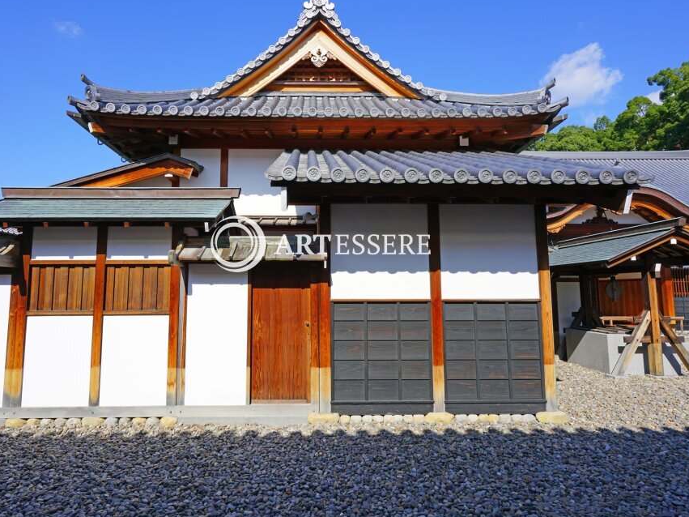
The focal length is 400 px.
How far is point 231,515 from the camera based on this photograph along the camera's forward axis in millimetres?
3461

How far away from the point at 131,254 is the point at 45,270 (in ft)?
4.18

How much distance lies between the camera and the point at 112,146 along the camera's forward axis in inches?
304

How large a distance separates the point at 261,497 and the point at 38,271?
4.62 metres

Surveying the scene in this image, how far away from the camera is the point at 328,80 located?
27.6 ft

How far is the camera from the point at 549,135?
40086 mm

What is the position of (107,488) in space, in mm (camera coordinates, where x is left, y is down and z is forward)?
(2321, 2235, 3855)

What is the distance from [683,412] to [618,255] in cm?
309

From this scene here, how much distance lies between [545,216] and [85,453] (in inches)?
277

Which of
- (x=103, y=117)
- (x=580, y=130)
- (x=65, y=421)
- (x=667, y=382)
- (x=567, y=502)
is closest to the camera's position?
(x=567, y=502)

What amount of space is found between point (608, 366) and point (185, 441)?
8881 mm

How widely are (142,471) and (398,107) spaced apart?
273 inches

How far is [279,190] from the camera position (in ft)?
23.4

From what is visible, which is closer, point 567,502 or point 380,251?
point 567,502

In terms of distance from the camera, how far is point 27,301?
5546mm

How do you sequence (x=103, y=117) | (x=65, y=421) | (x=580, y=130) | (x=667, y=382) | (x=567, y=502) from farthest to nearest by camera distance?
1. (x=580, y=130)
2. (x=667, y=382)
3. (x=103, y=117)
4. (x=65, y=421)
5. (x=567, y=502)

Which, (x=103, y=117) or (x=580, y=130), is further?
(x=580, y=130)

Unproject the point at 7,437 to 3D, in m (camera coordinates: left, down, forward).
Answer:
(4.38, 2.32, 5.03)

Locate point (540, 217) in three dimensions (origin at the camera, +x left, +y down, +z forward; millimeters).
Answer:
(-3001, -642, 6350)

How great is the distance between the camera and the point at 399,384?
19.8 feet

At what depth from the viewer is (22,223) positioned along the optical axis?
5.27m

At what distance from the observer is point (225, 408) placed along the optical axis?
573 centimetres

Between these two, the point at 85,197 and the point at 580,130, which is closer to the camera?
the point at 85,197
